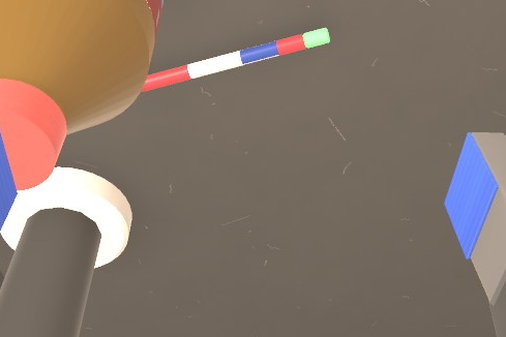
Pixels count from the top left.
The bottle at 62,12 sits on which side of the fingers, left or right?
left
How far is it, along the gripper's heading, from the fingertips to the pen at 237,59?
0.186 m
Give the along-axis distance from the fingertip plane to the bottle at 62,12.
0.058 m
